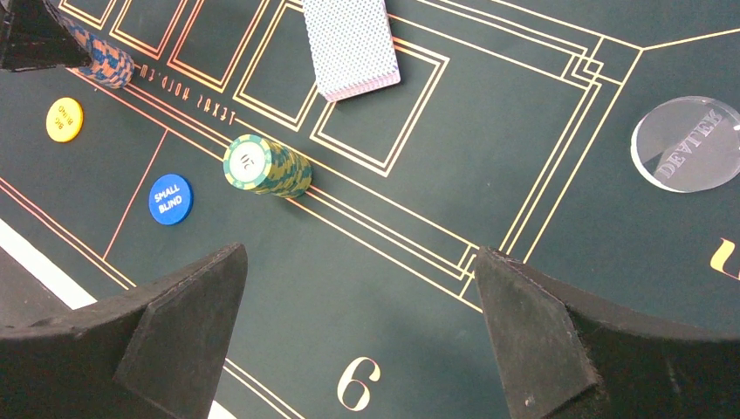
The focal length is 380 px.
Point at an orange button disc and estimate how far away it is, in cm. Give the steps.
Pixel: (65, 118)
Edge pixels: (64, 97), (64, 142)
Size in the image = 142 - 97 = 45 px
Real size ≈ 5.1 cm
Distance = focal length × real size / size in the image = 380 × 5.1 / 45 = 43.1 cm
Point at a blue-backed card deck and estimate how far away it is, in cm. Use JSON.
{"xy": [349, 43], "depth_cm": 29.6}
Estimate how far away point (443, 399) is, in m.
0.280
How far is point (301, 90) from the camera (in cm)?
33.7
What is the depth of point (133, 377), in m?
0.078
